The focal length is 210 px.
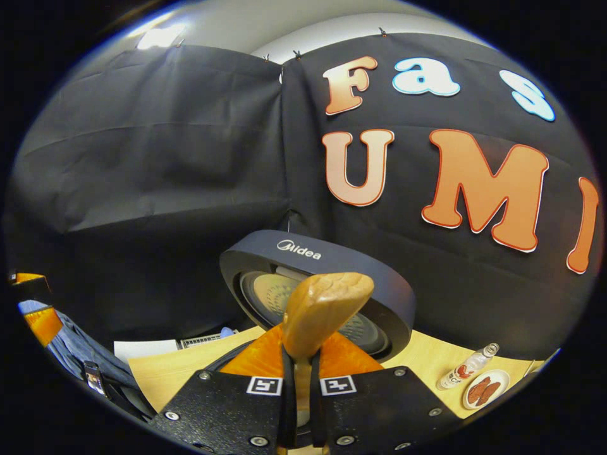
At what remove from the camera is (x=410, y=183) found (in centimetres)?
51.6

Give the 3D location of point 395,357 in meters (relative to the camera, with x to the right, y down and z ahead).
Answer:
(0.256, 0.404, 0.404)

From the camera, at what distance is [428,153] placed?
1.464ft

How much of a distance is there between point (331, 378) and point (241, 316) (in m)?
1.415

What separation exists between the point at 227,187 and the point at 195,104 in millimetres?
511

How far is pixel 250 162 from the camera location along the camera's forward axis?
0.870 metres

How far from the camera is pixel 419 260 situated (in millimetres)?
537

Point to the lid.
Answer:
(334, 284)

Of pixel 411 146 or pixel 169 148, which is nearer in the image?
pixel 411 146

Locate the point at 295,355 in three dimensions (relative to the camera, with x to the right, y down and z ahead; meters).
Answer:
(-0.004, 0.077, 0.088)

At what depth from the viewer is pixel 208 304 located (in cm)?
102.1

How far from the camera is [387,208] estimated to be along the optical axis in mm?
597

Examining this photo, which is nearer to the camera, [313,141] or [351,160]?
[351,160]

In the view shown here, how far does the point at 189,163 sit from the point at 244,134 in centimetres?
29.5

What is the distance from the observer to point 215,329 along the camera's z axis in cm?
103.7

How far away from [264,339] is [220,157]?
3.035 feet

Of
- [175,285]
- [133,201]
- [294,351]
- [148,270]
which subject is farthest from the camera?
[175,285]

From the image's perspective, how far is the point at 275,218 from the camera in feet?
3.207
